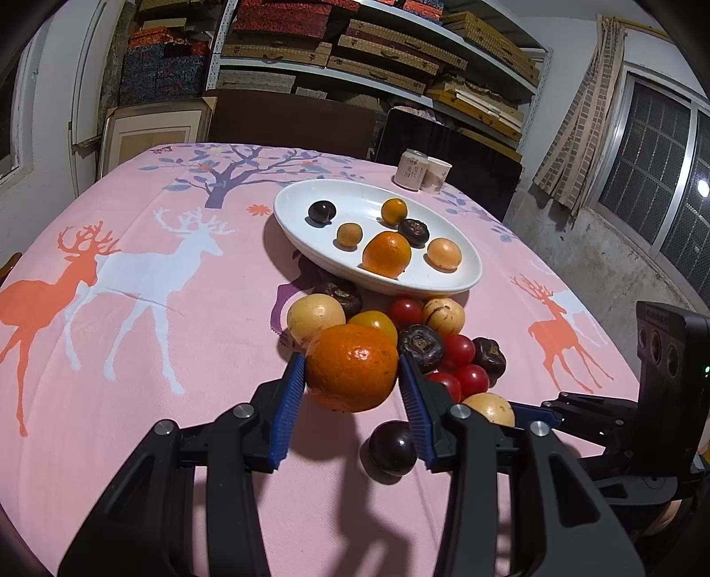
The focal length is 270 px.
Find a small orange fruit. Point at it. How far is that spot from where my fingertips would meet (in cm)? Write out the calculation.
Where the fingertips would meet: pixel (350, 363), depth ≈ 13.1 cm
Small orange fruit: pixel (388, 253), depth ≈ 23.5 cm
Forward = object depth − fingertip depth = 23.5 − 13.1 = 10.4 cm
Right of the fingertips ≈ 3.3 cm
Down from the fingertips ≈ -6.9 cm
Straight-line distance = √(forward² + right² + down²) = √(10.4² + 3.3² + (-6.9)²) = 12.9 cm
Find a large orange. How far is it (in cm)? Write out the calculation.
Location: (351, 361)
Opposite edges: (305, 365), (396, 371)
Size in the image = √((396 − 305)² + (371 − 365)²) = 91 px
Real size ≈ 4.0 cm
Depth = focal length × real size ÷ size in the image = 270 × 4.0 ÷ 91 = 11.9 cm
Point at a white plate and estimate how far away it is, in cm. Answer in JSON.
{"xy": [358, 203], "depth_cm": 39.5}
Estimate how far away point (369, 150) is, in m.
1.326
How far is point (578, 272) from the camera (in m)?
1.153
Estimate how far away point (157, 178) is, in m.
0.329
